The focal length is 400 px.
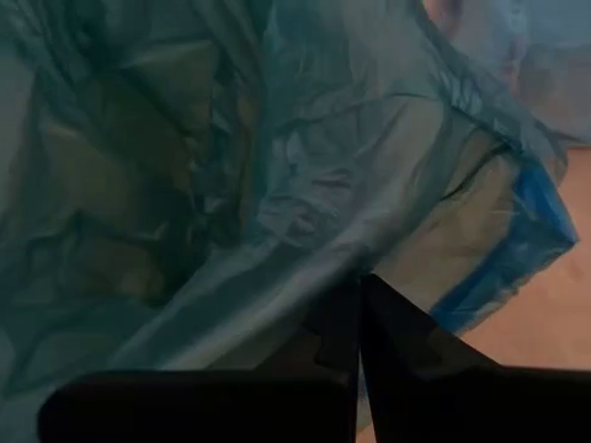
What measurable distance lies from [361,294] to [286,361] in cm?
3.4

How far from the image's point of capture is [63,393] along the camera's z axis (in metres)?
0.036

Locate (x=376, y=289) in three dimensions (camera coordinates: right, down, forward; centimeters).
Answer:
(1.9, 1.6, 9.0)

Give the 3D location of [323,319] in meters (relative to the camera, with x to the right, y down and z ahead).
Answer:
(0.005, 0.019, 0.076)

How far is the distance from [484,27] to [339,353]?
412 mm

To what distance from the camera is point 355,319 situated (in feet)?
0.248

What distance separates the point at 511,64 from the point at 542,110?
0.187 feet

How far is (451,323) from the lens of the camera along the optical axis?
0.420ft

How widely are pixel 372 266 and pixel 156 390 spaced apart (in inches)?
3.03

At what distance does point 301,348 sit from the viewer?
6.5 centimetres

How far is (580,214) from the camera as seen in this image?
0.373 meters

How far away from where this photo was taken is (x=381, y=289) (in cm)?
9.0

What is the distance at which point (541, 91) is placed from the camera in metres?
0.351

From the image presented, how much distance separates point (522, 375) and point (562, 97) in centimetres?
41.7

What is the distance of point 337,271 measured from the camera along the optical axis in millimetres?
98

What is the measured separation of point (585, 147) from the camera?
1.339ft

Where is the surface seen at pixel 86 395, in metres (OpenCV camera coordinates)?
(-0.018, 0.015, 0.035)
